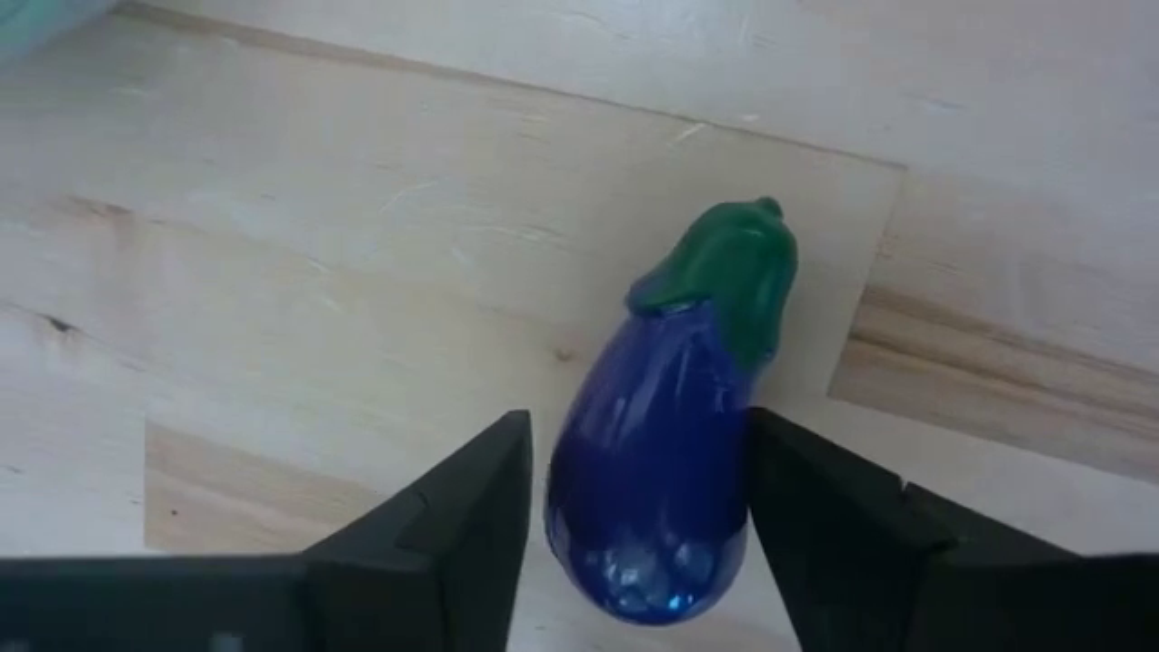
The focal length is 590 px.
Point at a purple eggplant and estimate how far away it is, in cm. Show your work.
Position in the image: (674, 459)
Endpoints: (580, 388), (744, 417)
Apparent span = √((744 - 580)² + (417 - 388)²) = 167 px
Actual span ≈ 2.7 cm
Depth = focal length × actual span / apparent span = 590 × 2.7 / 167 = 9.5 cm
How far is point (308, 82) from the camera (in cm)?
11.9
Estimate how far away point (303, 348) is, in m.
0.133
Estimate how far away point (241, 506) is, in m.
0.148
